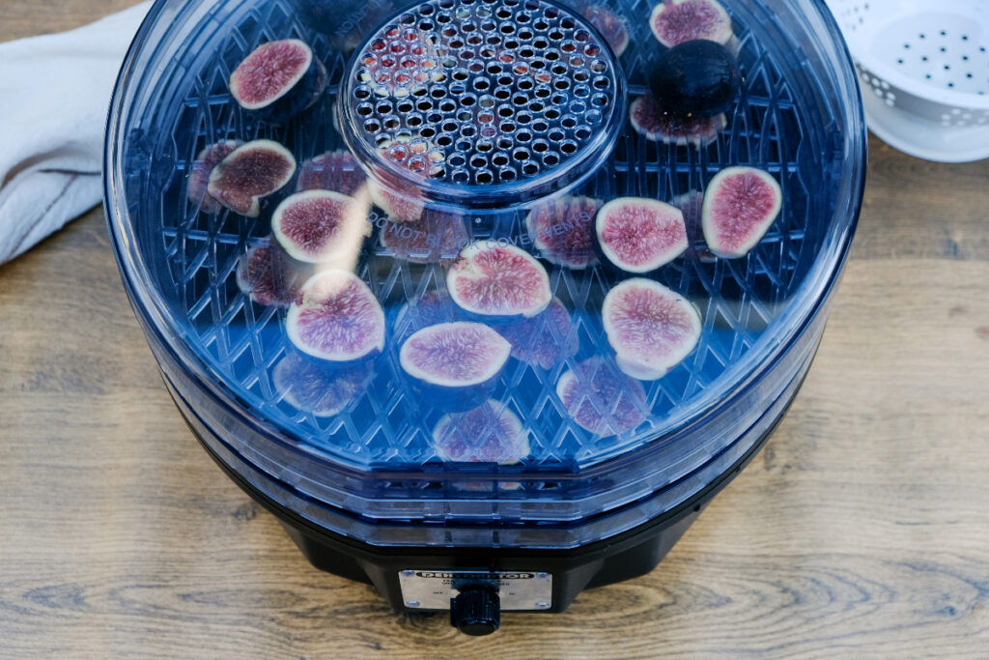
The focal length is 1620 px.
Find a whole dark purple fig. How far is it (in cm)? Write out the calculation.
Location: (695, 79)
Opposite edges: (649, 81), (741, 76)
Apparent size = sqrt((741 - 649)^2 + (81 - 76)^2) = 92 px
True size ≈ 4.3 cm
Depth = focal length * true size / apparent size = 1620 * 4.3 / 92 = 75.7 cm
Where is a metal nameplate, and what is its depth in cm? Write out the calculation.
Location: (452, 581)
Opposite edges: (399, 583), (551, 588)
Apparent size = sqrt((551 - 399)^2 + (588 - 583)^2) = 152 px
True size ≈ 7.1 cm
Depth = focal length * true size / apparent size = 1620 * 7.1 / 152 = 75.7 cm
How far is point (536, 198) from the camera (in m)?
0.740
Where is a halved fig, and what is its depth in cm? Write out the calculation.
Location: (454, 355)
Opposite edges: (399, 357), (510, 351)
Apparent size = sqrt((510 - 399)^2 + (357 - 351)^2) = 111 px
True size ≈ 5.0 cm
Depth = focal length * true size / apparent size = 1620 * 5.0 / 111 = 73.0 cm
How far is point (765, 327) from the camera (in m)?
0.724
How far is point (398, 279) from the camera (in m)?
0.732
